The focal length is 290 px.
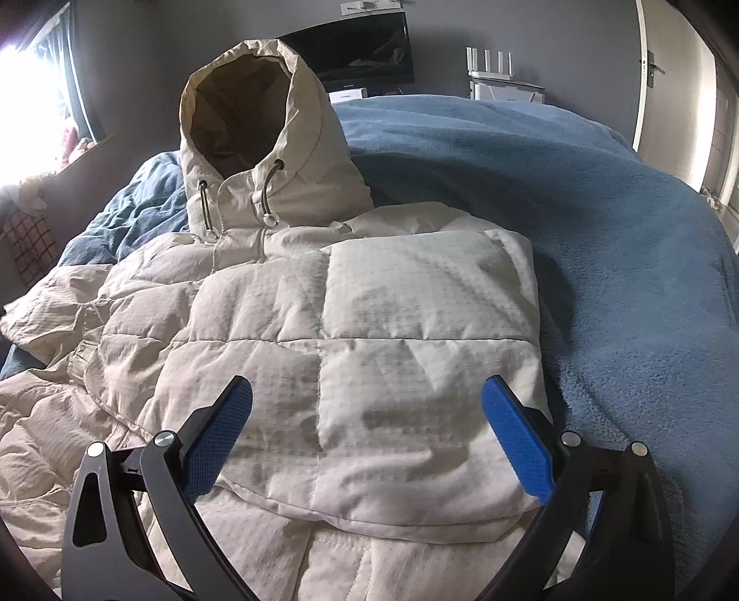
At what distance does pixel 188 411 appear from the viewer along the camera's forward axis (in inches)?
5.29

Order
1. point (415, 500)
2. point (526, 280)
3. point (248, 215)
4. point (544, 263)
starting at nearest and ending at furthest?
point (415, 500) → point (526, 280) → point (544, 263) → point (248, 215)

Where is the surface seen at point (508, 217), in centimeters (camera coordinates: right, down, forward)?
(15.2, -8.9, 27.7)

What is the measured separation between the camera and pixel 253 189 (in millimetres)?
277

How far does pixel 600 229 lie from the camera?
0.23 metres

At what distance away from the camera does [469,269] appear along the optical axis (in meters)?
0.18

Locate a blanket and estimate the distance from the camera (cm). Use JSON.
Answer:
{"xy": [577, 222], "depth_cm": 24.4}

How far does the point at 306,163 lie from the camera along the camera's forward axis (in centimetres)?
24.5

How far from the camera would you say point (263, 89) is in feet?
1.01

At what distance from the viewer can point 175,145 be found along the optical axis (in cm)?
144.8

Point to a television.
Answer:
(364, 50)

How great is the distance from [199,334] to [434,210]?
0.24 metres

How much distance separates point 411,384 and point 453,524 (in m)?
0.07

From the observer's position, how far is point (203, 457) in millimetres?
64

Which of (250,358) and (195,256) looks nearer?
(250,358)

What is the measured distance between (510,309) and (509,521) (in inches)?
4.75

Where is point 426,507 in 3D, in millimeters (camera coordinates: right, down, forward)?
(23, 86, 92)

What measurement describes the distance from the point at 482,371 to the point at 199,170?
0.37 meters

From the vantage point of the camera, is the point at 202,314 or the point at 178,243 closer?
the point at 202,314

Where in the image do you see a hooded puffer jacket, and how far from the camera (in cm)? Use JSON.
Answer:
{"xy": [350, 333], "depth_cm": 16.1}
